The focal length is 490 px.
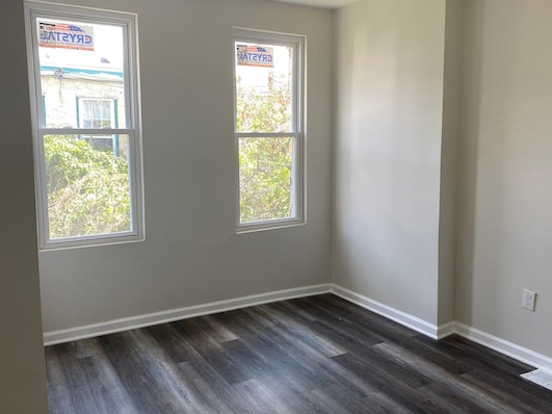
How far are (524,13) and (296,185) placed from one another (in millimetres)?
2137

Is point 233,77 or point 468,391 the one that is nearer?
point 468,391

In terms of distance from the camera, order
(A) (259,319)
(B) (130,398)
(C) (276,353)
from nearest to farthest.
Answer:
(B) (130,398) < (C) (276,353) < (A) (259,319)

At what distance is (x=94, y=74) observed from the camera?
3.38 metres

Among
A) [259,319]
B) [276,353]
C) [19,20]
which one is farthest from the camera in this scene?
[259,319]

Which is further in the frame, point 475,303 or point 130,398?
point 475,303

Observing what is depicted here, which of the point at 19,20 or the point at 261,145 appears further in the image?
the point at 261,145

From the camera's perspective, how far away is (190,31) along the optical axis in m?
3.56

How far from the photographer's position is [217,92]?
12.2ft

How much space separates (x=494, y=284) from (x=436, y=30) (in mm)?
1709

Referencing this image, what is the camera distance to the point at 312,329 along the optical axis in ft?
11.8

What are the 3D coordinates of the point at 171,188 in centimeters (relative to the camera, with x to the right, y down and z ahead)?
(-78, -13, 363)

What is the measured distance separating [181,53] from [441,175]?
79.8 inches

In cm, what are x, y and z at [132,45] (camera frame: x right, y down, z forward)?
(-100, -113, 343)

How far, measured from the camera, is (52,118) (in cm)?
327

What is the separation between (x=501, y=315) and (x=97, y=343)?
269 cm

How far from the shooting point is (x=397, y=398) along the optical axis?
8.54ft

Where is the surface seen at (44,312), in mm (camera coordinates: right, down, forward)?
(-1562, 711, 3334)

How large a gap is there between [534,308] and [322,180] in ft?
6.54

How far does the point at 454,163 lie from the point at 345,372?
1.56 metres

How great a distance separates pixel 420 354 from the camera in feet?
10.3

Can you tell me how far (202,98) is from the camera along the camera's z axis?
3661mm

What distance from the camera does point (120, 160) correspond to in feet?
11.5
